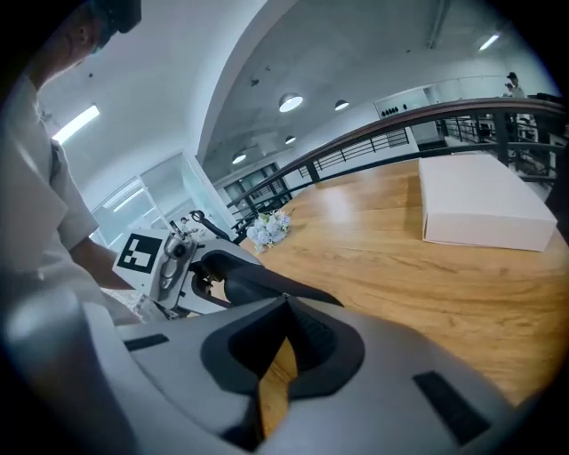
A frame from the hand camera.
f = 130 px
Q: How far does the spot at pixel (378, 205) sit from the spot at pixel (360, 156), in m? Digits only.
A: 6.173
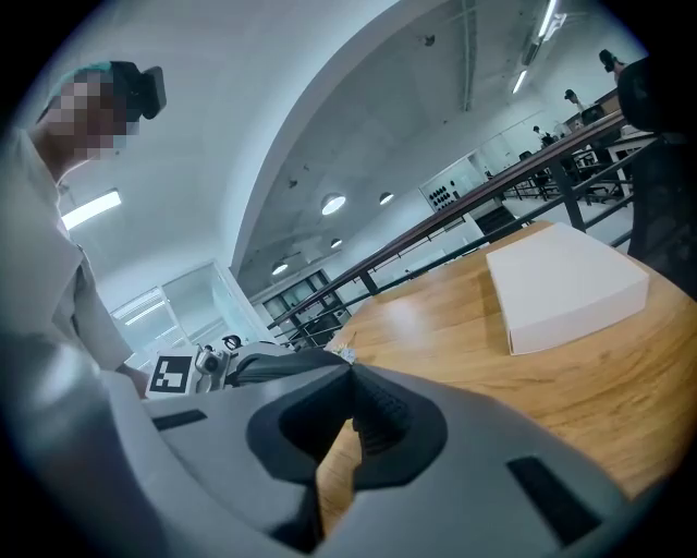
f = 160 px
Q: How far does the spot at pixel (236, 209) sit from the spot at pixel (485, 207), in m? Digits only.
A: 6.430
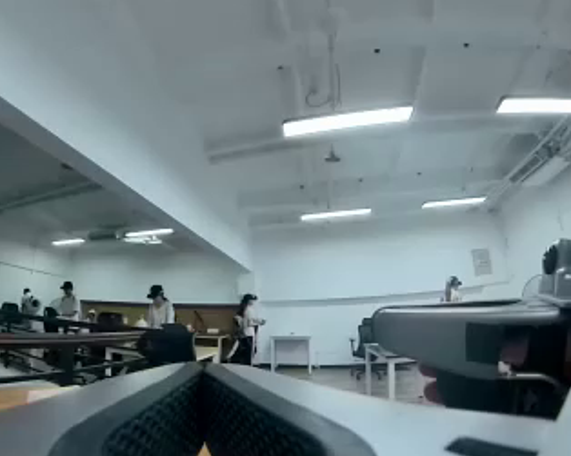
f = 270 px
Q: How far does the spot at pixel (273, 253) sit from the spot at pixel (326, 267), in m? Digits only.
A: 1.014
